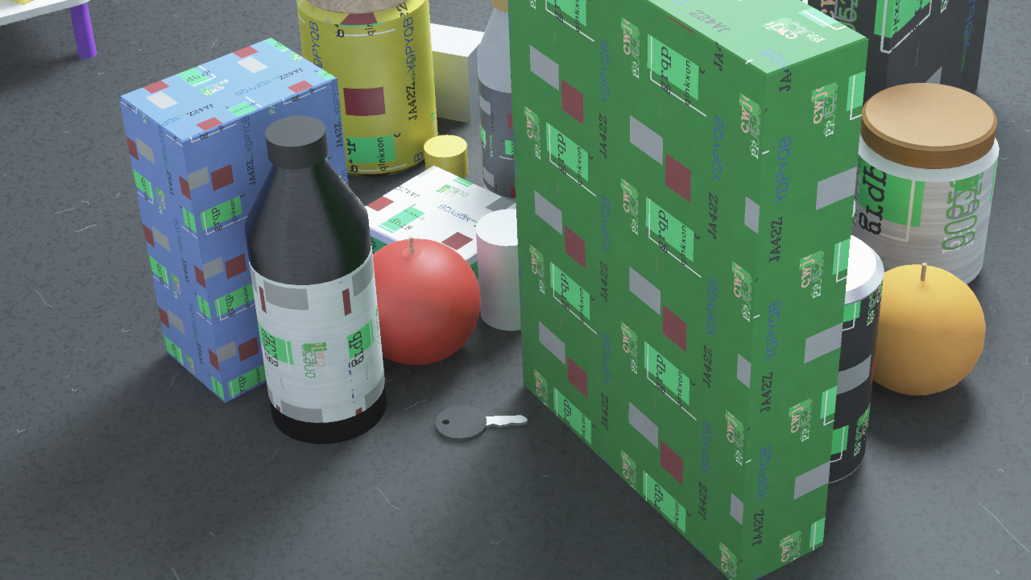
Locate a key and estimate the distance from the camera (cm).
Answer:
[470,423], 96.5 cm

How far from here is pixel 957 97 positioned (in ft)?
3.38

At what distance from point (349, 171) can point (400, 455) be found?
281mm

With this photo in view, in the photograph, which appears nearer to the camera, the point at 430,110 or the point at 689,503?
the point at 689,503

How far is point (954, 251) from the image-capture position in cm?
102.6

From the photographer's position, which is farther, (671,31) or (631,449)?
(631,449)

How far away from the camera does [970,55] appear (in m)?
1.21

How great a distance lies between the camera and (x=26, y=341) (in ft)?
3.42

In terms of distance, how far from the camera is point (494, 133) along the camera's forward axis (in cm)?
110.2

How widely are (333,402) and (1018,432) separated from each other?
0.36 metres

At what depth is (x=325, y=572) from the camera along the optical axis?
0.88 metres

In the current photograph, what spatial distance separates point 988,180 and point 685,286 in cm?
28.8

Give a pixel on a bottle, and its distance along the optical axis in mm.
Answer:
[314,292], 901 mm

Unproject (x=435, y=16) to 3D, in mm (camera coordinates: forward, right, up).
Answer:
(1363, -61, 208)

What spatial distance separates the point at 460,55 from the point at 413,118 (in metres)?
0.07

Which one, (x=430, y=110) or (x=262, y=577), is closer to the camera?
(x=262, y=577)

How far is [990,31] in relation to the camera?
1.31 m

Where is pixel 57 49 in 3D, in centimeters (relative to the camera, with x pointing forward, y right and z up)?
(134.0, -34.3, 18.0)

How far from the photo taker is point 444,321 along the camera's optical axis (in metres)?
0.97
